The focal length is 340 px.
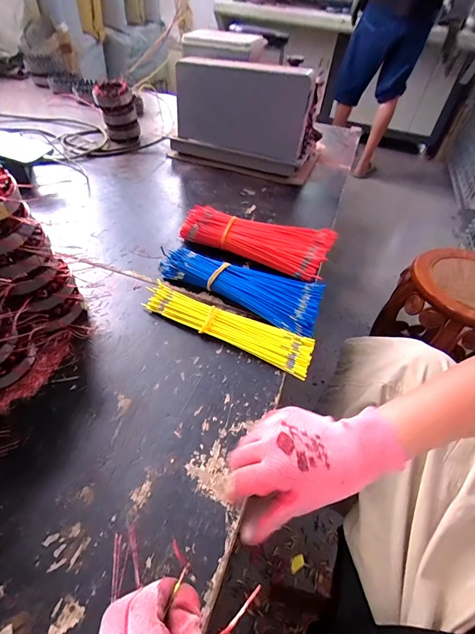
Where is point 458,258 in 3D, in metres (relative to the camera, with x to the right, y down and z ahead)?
(0.608, -0.160, 0.952)

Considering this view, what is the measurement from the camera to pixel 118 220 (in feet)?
2.073

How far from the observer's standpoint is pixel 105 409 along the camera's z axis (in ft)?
1.225

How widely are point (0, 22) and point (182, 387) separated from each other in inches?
67.39

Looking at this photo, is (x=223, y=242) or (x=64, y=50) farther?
(x=64, y=50)

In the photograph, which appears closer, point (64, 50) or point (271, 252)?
point (271, 252)

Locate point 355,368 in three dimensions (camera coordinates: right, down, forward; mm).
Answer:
(193, 85, 561)

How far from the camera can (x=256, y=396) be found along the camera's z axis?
396 millimetres

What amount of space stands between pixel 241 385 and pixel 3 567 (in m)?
0.272

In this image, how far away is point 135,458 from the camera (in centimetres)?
33.7

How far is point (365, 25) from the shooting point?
1.934 metres

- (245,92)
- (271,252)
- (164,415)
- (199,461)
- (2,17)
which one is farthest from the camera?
(2,17)

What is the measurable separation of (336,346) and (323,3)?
87.77 inches

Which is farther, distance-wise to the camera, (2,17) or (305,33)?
(305,33)

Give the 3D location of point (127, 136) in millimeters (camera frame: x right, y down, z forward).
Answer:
(-291, -474, 902)

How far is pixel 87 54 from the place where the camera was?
5.570 ft

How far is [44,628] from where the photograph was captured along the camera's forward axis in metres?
0.243

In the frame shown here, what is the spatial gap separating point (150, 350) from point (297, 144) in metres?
0.628

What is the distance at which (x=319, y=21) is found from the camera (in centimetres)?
210.9

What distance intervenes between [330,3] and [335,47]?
0.859 feet

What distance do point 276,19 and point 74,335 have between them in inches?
105.79

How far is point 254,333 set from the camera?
0.451 metres

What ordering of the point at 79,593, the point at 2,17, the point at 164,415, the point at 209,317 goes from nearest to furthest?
the point at 79,593 < the point at 164,415 < the point at 209,317 < the point at 2,17
